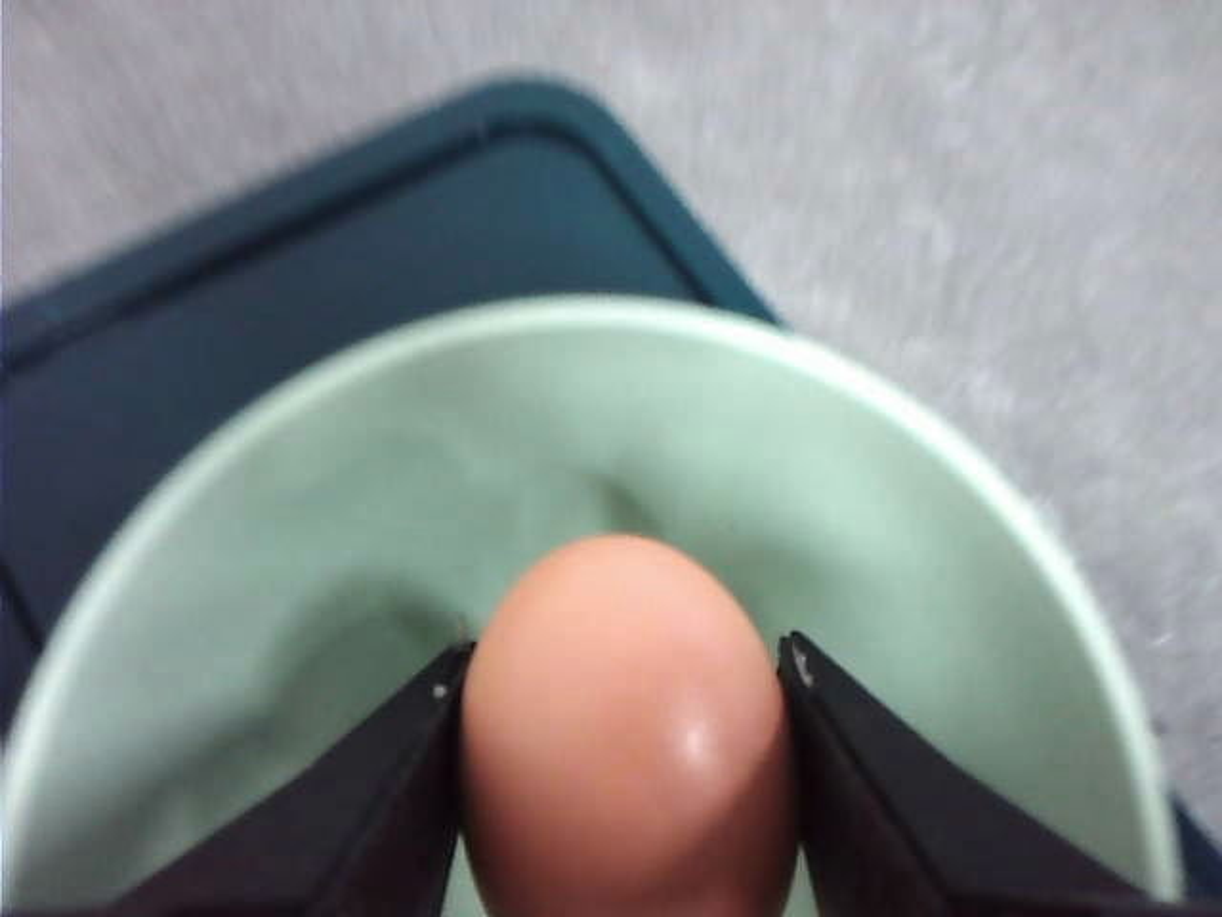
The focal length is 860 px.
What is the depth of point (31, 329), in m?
0.175
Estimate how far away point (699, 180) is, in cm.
20.7
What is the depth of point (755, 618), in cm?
15.6
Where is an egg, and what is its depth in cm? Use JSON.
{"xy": [631, 755], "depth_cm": 9.9}
